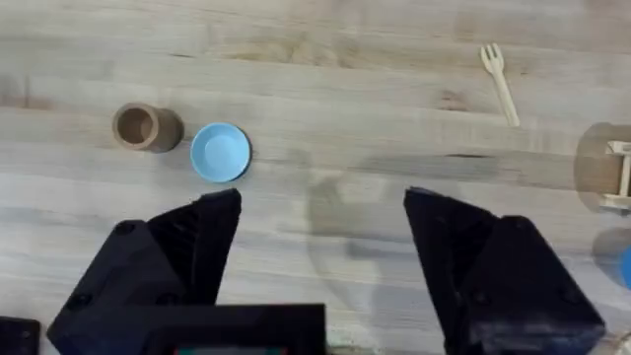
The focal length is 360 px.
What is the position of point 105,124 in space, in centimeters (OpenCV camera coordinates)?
(-29.4, -6.5, 49.2)

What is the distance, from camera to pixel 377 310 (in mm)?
476

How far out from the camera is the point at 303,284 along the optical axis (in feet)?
1.574

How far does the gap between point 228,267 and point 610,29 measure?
1.951 ft

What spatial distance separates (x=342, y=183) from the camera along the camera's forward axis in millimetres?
480

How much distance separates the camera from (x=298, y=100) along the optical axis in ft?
1.586

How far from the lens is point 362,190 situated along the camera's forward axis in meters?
0.479

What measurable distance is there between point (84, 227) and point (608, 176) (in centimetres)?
70.0

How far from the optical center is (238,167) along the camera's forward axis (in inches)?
18.70

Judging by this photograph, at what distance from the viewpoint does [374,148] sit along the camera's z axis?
479mm

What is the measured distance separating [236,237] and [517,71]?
43.2 centimetres

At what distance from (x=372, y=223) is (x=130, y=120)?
13.13 inches

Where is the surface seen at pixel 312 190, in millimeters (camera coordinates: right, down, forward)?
(-11, 25, 481)

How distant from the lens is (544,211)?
0.470m

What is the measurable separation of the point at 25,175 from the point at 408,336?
1.849 feet

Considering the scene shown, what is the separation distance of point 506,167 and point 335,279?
26.9cm

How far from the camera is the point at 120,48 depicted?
0.493 metres

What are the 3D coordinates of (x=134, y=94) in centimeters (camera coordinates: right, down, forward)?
(-25.3, -10.7, 49.1)
